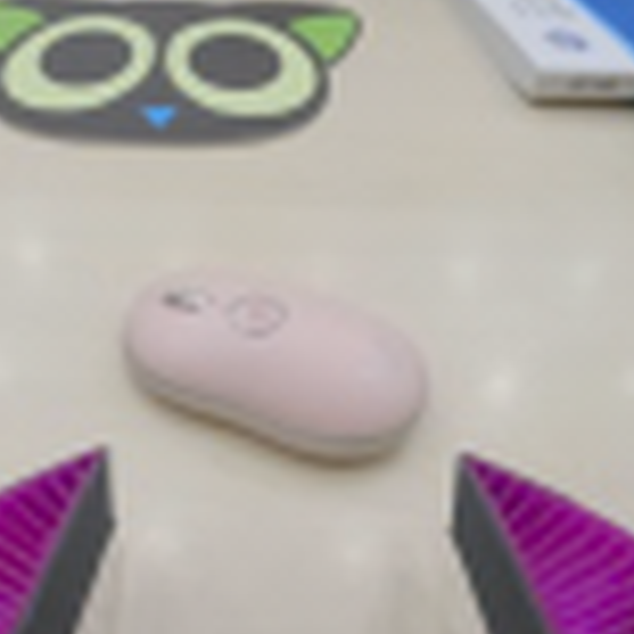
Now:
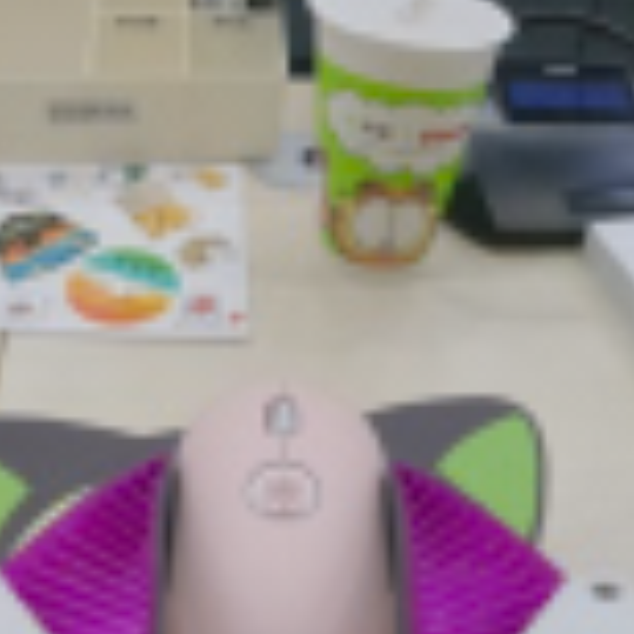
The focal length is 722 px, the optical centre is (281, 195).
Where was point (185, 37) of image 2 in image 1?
out of view
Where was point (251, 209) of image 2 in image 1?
out of view
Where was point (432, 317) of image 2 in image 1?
out of view
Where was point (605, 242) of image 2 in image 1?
out of view
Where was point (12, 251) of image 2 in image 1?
out of view
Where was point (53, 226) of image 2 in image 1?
out of view
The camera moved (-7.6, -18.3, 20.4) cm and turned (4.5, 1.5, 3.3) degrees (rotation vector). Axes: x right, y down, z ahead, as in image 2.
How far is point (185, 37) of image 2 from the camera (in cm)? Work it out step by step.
Match in image 1: out of view, so can't triangulate
Depth by eye ≈ 43.6 cm
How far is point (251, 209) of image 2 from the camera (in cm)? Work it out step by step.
Match in image 1: out of view, so can't triangulate
Depth by eye ≈ 40.5 cm
